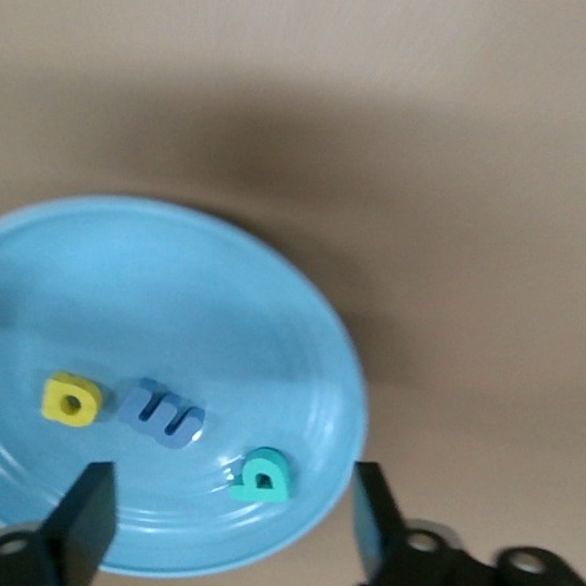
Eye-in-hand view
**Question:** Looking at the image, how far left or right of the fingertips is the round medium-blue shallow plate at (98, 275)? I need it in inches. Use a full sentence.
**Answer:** Measured sideways from the fingers, the position of the round medium-blue shallow plate at (98, 275) is 2.4 inches left.

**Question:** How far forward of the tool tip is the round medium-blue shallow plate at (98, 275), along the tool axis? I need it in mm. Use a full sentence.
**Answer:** The fingertips would draw level with the round medium-blue shallow plate at (98, 275) after a forward move of 70 millimeters.

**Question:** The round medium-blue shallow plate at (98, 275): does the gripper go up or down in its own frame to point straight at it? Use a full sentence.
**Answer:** In the gripper's frame, the vertical direction toward the round medium-blue shallow plate at (98, 275) is up.

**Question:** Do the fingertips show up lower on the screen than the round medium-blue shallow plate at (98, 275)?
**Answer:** Yes.

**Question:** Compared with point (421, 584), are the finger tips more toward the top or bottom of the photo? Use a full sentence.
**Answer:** The finger tips are closer to the top edge than point (421, 584).

